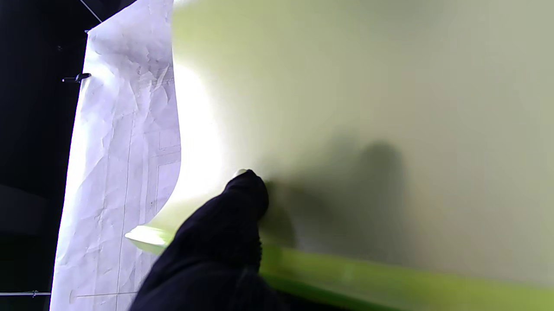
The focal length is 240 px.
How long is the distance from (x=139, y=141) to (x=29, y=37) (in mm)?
2941

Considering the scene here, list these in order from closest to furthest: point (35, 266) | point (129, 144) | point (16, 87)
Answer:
1. point (129, 144)
2. point (35, 266)
3. point (16, 87)

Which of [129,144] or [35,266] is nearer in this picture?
[129,144]

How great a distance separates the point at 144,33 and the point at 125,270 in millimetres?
800

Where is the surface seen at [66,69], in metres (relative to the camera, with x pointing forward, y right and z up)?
(2.647, -2.337, 1.091)

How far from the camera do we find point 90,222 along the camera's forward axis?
677 millimetres

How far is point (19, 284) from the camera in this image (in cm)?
174.7

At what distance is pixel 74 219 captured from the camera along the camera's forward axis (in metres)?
0.695

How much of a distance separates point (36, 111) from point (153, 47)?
2353mm

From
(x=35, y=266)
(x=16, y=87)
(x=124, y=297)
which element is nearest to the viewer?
(x=124, y=297)

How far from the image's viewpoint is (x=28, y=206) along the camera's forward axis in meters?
1.883

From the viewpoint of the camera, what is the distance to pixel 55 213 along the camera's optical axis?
206.3cm

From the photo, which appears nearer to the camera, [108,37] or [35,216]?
[108,37]

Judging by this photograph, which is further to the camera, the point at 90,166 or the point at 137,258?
the point at 90,166

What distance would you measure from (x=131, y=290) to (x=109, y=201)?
0.854ft

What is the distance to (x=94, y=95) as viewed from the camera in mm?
835

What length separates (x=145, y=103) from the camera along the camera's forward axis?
758 mm

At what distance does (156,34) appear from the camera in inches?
33.07

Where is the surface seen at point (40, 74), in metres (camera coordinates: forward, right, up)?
(2.395, -2.387, 0.943)

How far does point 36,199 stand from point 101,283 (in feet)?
6.649

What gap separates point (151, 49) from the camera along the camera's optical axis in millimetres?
835

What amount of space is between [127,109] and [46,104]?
2.455m

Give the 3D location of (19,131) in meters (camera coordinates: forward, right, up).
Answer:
(2.072, -2.254, 0.303)
